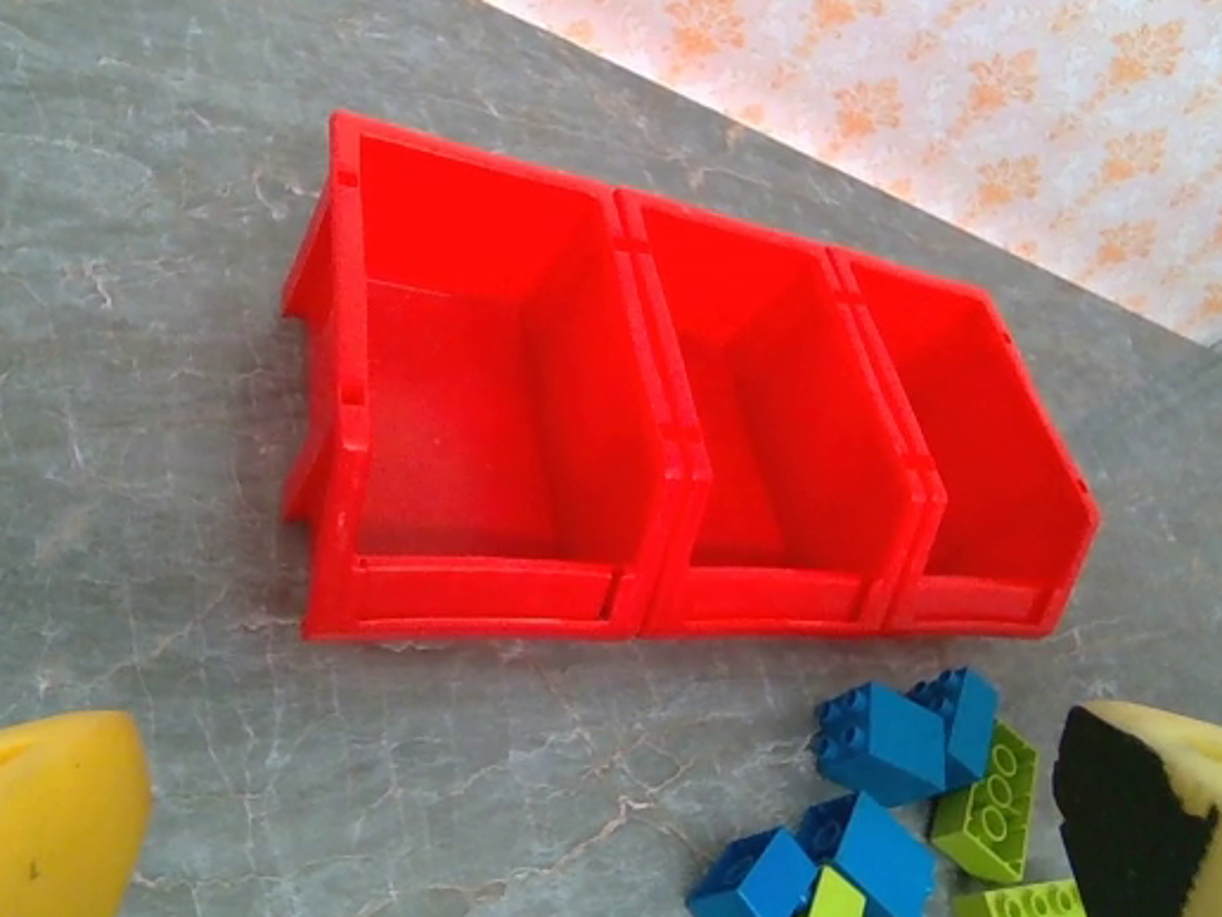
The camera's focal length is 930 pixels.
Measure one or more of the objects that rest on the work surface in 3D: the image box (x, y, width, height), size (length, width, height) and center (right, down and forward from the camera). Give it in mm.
red plastic bin: [284, 114, 408, 523], [172, 119, 80], [-55, -22, 342] mm

